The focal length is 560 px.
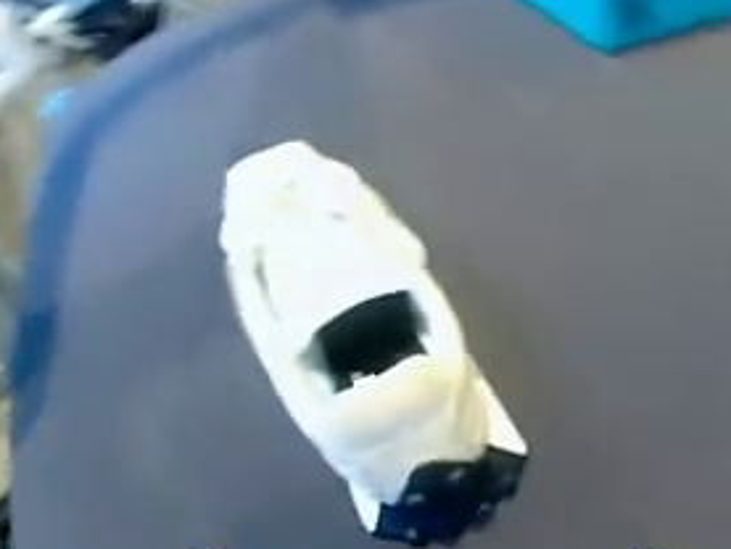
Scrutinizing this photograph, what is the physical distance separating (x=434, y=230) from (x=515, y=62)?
0.21 metres

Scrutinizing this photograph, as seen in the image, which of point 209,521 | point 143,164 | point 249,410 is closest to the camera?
point 209,521

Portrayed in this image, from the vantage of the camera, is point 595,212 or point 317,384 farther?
point 595,212

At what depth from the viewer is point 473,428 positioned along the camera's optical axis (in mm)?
226

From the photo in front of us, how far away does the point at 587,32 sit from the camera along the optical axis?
46.1 centimetres

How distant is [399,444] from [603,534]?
0.13 m

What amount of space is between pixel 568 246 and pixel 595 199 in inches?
1.84

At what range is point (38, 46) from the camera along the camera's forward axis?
375.2cm

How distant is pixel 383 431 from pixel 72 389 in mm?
343

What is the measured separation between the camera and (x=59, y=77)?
3550mm

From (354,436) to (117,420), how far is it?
0.27 m

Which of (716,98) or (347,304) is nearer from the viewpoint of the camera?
(347,304)

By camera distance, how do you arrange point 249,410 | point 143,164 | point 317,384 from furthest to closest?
1. point 143,164
2. point 249,410
3. point 317,384

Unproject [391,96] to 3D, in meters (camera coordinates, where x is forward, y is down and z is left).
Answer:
(0.500, -0.167, -0.021)

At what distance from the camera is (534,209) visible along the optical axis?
0.37m

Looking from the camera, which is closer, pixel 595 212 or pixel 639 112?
pixel 595 212

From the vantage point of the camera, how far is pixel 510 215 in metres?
0.37

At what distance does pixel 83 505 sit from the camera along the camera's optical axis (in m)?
0.35

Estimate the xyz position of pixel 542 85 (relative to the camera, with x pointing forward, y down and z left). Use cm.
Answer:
(44.9, -16.9, -14.8)

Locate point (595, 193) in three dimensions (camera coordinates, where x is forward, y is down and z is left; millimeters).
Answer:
(363, -61, -158)

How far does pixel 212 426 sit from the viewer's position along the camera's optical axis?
0.35 meters

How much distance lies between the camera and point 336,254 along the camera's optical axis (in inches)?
10.95

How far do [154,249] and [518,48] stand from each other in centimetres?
38.5
